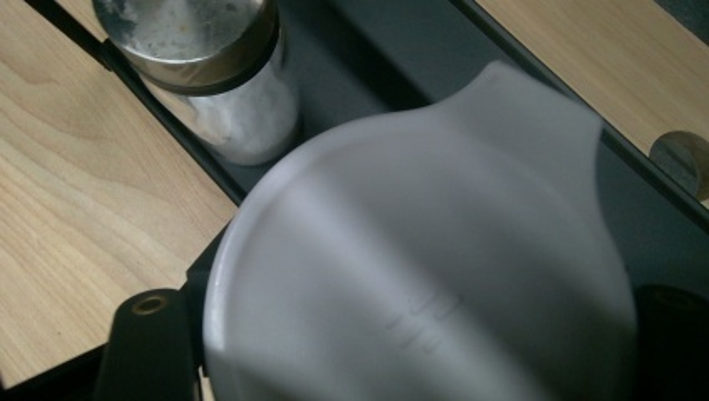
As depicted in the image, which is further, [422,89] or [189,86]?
[422,89]

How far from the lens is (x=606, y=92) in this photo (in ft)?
0.980

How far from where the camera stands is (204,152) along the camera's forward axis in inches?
10.15

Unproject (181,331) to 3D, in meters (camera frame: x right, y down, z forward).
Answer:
(-0.030, 0.023, 0.064)

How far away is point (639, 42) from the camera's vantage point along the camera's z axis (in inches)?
12.19

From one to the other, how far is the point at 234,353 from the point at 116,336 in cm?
2.0

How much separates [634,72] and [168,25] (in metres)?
0.353

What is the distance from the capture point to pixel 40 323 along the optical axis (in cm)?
23.9

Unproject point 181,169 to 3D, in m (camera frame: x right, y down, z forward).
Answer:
(-0.126, -0.022, 0.264)

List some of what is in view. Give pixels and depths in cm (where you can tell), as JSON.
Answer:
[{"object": "pale spouted lid", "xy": [418, 251]}, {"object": "metal cap", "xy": [209, 67], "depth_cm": 13.8}]

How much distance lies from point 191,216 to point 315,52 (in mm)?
156

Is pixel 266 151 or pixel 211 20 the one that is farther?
pixel 266 151

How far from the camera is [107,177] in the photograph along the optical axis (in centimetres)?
25.9

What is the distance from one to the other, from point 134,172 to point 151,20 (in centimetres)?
16.3

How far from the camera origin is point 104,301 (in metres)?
0.243

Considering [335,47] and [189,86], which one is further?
[335,47]

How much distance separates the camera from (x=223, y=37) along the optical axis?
13.4 cm

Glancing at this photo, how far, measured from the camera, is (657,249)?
0.897 ft
